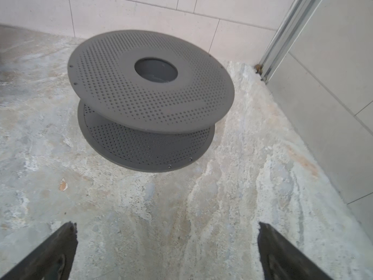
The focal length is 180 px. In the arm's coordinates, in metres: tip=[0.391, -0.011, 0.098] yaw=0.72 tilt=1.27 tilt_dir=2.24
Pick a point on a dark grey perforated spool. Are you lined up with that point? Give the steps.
Dark grey perforated spool: pixel (151, 90)
Where the gripper would land if lowered straight down: (146, 270)
Gap right in the image ≈ -0.012 m (measured in the arm's xy plane; from this camera angle, the point appears right of the landing spot)
Gap up in the image ≈ 0.137 m
Image right, in the arm's axes = (cos(yaw), sin(yaw)) = (cos(0.72), sin(0.72)) = (0.752, 0.659)
Image up, in the arm's axes = (-sin(yaw), cos(yaw)) = (-0.659, 0.752)
Move = gap right * image right + gap up * image up = -0.012 * (0.752, 0.659) + 0.137 * (-0.659, 0.752) = (-0.099, 0.095) m
Target = tip + move = (0.391, -0.011) + (-0.099, 0.095) = (0.292, 0.084) m
Length of the move = sqrt((-0.099)^2 + 0.095^2) = 0.137 m
Lined up (within 0.02 m)? 0.137 >= 0.02, so no
